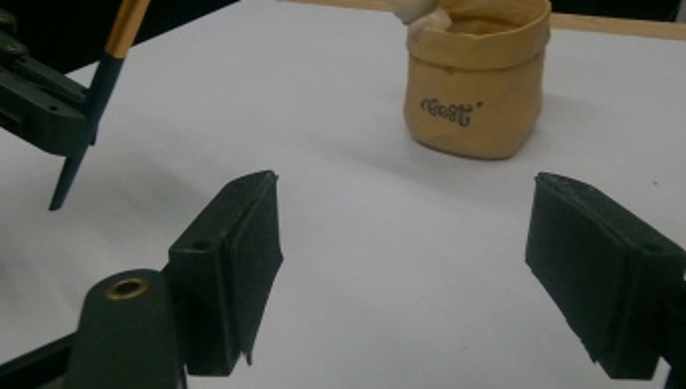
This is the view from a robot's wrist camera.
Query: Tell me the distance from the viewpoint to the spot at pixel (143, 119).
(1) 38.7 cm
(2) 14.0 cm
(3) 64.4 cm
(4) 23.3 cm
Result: (1)
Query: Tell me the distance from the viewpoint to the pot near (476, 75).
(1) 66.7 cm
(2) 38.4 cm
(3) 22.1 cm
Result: (3)
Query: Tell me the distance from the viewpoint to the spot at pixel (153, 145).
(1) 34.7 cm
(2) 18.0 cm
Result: (1)
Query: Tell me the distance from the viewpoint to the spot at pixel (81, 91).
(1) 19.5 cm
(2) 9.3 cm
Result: (1)
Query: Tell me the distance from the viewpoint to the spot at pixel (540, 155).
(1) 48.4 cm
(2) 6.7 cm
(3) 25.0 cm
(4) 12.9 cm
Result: (3)
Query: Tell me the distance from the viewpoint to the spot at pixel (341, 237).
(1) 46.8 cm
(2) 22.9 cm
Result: (2)
